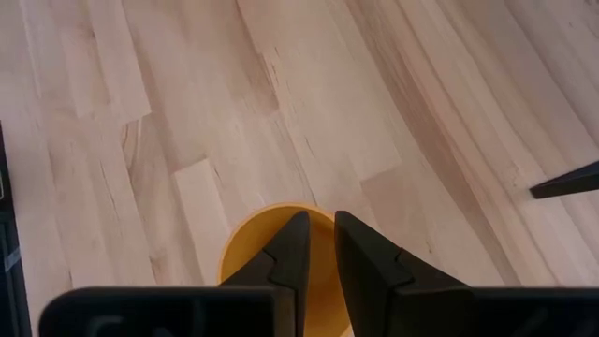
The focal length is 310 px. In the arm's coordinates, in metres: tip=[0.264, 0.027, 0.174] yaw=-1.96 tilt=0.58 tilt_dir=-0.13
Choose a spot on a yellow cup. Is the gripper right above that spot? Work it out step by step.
Yellow cup: at (265, 216)
Going straight down, the gripper lands at: (340, 230)
Offset right in the picture ≈ -0.044 m
Offset up in the picture ≈ 0.006 m
Picture right, in the arm's axes = (cos(yaw), sin(yaw)) = (cos(-1.96), sin(-1.96)) = (-0.379, -0.925)
Picture up, in the arm's axes = (-sin(yaw), cos(yaw)) = (0.925, -0.379)
Move = offset right × picture right + offset up × picture up = -0.044 × (-0.379, -0.925) + 0.006 × (0.925, -0.379) = (0.022, 0.038) m
Target = tip + move = (0.264, 0.027) + (0.022, 0.038) = (0.286, 0.065) m
Length of the move = √(0.022² + 0.038²) = 0.044 m
Lined up (within 0.02 m)? 0.044 ≥ 0.02, so no
